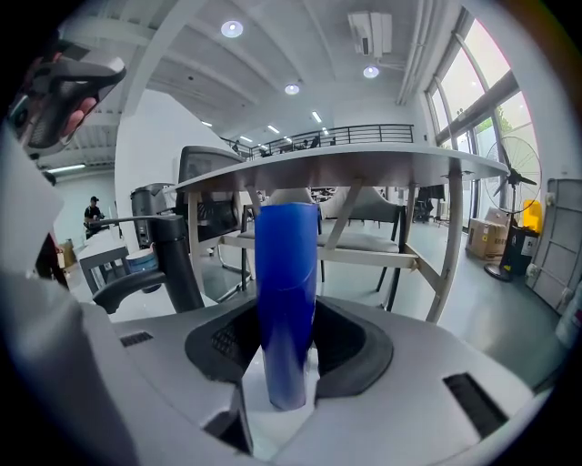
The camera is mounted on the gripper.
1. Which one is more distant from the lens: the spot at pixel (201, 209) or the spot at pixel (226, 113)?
spot at pixel (226, 113)
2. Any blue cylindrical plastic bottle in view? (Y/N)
Y
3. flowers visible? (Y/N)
N
